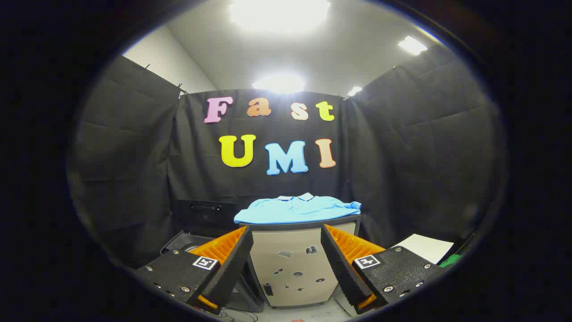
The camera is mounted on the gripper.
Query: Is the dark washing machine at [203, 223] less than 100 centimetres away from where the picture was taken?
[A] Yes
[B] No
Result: [A] Yes
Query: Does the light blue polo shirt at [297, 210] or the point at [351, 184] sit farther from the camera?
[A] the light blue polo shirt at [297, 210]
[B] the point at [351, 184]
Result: [B] the point at [351, 184]
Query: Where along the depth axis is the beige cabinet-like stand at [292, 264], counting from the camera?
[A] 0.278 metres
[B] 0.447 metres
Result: [B] 0.447 metres
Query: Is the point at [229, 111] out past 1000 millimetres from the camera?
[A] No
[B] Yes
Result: [B] Yes
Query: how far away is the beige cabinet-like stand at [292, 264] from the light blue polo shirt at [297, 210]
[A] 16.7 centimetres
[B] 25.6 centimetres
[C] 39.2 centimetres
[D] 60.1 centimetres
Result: [B] 25.6 centimetres
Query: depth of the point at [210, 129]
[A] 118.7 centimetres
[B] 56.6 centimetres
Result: [A] 118.7 centimetres
